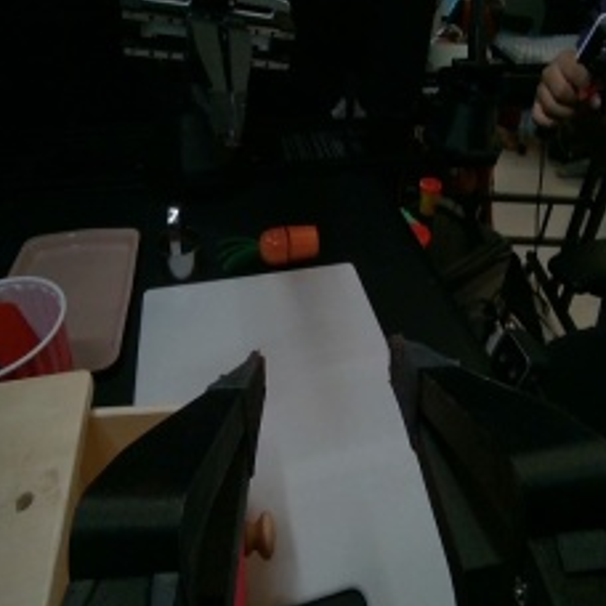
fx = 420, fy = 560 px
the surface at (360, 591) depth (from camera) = 292 millimeters
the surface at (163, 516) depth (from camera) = 71 millimeters
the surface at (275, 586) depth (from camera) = 291 millimeters
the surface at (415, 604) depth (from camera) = 287 millimeters
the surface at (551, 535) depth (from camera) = 70 millimeters
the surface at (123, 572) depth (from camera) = 70 millimeters
